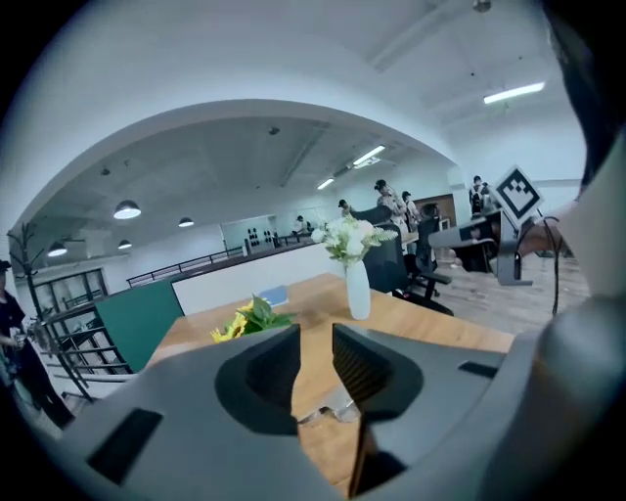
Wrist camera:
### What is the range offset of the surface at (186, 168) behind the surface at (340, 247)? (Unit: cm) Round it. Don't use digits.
two hundred forty-eight centimetres

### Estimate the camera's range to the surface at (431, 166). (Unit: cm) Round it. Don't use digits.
three hundred thirty-one centimetres

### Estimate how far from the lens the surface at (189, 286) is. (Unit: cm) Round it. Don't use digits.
sixty-six centimetres

